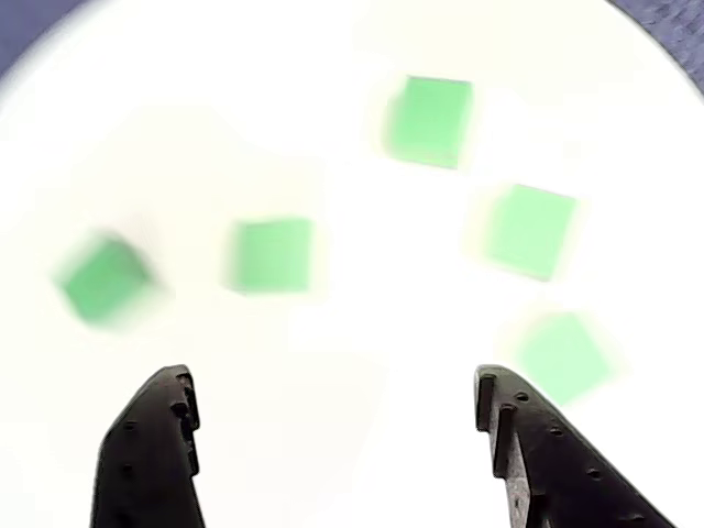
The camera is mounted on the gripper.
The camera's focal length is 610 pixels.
(1) how far away is the green cube @ (429, 116) from the camera in this shot
In m, please. Reply in plain English.
Solution: The range from the camera to the green cube @ (429, 116) is 0.189 metres.
(2) Is the green cube @ (429, 116)'s width bigger than 0.04 metres?
Solution: no
